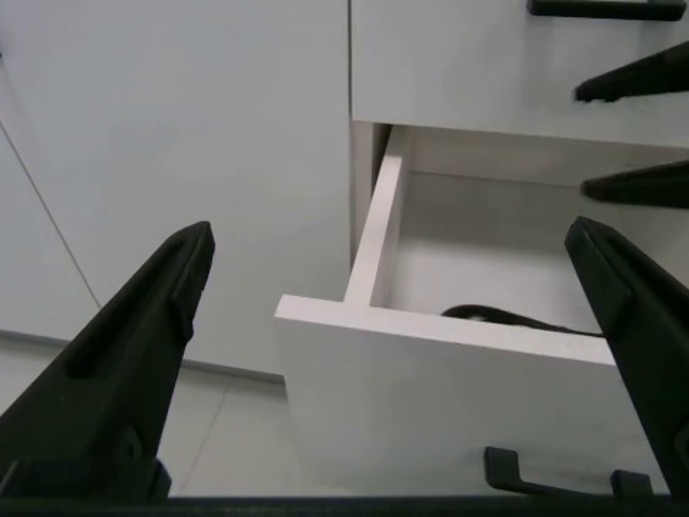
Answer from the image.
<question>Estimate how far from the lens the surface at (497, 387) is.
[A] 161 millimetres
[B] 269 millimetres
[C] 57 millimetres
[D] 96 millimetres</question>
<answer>[B] 269 millimetres</answer>
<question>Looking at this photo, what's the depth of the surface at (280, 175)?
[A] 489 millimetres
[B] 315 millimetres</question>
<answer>[A] 489 millimetres</answer>
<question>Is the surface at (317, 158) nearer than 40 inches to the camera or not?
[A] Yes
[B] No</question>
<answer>[A] Yes</answer>
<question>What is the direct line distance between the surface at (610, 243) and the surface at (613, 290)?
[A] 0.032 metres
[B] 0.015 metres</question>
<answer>[B] 0.015 metres</answer>
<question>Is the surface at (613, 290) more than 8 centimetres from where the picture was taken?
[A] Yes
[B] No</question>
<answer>[A] Yes</answer>
